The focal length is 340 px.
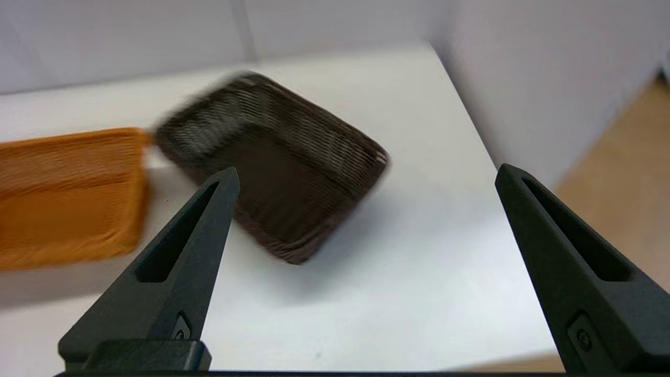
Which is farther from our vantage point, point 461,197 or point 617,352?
point 461,197

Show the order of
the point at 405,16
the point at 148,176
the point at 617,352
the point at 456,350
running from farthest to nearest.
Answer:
the point at 405,16 → the point at 148,176 → the point at 456,350 → the point at 617,352

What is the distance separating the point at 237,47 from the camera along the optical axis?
64.7cm

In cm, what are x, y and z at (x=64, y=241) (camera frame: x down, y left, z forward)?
(7.1, 38.0, 46.8)

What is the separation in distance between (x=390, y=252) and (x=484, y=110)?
30.5 centimetres

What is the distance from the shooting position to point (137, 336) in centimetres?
6.6

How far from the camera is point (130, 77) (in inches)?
26.26

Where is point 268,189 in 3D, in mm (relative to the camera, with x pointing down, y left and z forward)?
(-2, 100, 504)

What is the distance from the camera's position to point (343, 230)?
47.4 cm

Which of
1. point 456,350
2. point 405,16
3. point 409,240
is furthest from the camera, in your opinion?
point 405,16

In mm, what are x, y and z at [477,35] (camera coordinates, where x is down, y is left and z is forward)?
(-254, -231, 550)

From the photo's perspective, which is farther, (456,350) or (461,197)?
(461,197)

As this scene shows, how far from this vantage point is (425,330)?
1.294ft

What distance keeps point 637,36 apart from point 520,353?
332 mm

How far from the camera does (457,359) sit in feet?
1.230

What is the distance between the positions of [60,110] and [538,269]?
0.811 meters

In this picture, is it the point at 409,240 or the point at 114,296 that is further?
the point at 409,240

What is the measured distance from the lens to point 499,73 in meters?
0.510

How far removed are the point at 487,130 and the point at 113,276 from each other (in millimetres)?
610

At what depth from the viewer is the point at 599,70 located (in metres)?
0.339

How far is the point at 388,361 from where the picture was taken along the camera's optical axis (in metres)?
0.378

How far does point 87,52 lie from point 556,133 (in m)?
0.772

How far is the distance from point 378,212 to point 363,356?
190 millimetres
